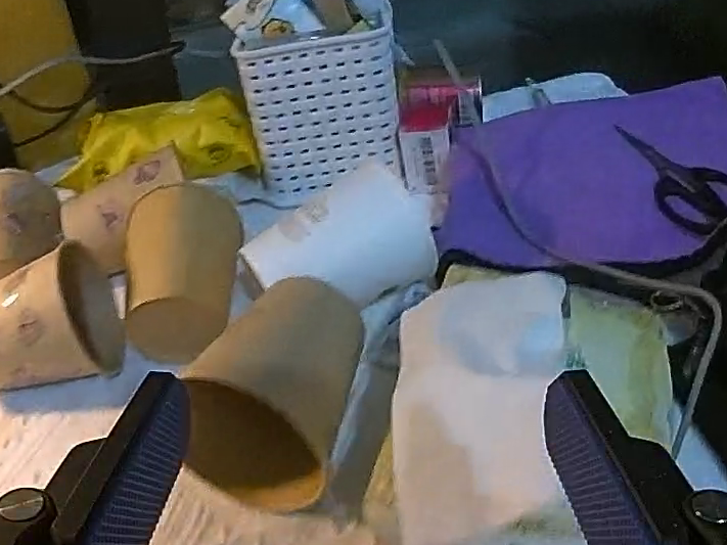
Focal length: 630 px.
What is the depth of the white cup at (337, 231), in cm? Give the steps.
Real size ~ 6.0 cm
Edge pixels: (315, 195), (378, 298)
Size in pixels = sqrt((378 - 315)**2 + (298 - 195)**2) = 121 px
Distance from the camera = focal length * real size / size in pixels = 630 * 6.0 / 121 = 31.2 cm
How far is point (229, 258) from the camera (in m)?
0.331
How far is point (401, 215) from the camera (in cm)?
30.3
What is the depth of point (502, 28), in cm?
65.1
